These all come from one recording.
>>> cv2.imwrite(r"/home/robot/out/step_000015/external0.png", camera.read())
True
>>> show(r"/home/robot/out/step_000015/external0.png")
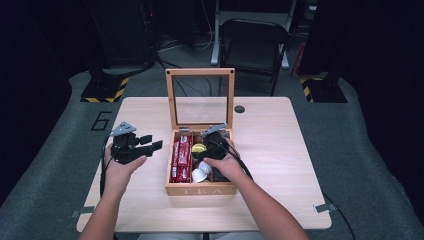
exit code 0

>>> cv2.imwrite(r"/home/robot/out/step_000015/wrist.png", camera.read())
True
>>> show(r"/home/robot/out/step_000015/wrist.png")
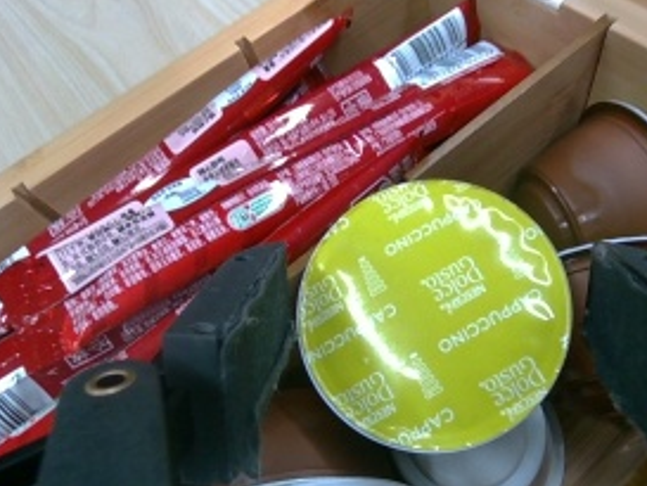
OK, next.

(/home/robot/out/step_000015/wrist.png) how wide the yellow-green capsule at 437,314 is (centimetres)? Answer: 4.7
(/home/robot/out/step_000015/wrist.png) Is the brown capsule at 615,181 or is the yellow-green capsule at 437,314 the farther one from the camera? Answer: brown capsule
